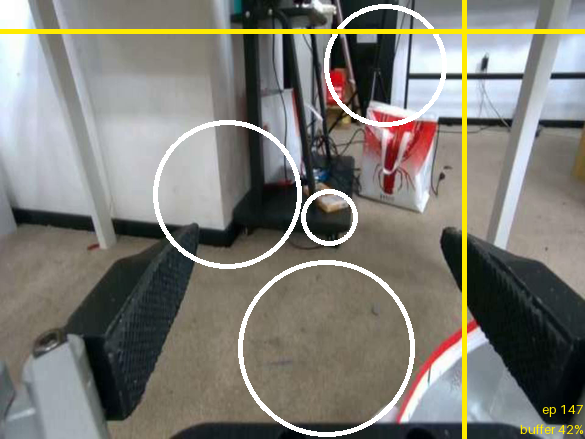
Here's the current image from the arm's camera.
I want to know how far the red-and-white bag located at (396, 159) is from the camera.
approx. 1180 millimetres
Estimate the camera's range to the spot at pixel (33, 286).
approx. 879 millimetres
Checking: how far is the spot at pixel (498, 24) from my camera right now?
approx. 2324 millimetres
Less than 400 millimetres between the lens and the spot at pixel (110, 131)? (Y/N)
N
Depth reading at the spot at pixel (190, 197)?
approx. 995 millimetres
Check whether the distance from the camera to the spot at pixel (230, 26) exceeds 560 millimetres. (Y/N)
Y
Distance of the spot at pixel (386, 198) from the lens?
approx. 1268 millimetres
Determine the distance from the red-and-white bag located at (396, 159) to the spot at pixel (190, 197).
approx. 789 millimetres
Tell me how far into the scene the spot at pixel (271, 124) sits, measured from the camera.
approx. 1072 millimetres
